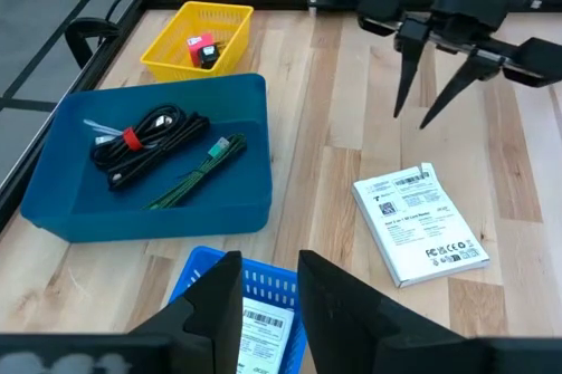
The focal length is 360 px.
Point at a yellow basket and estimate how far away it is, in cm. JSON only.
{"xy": [221, 20], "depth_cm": 56.9}
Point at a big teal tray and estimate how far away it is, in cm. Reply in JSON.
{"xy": [221, 212], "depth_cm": 35.0}
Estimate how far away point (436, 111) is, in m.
0.36
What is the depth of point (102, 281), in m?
0.38
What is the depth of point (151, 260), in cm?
38.8
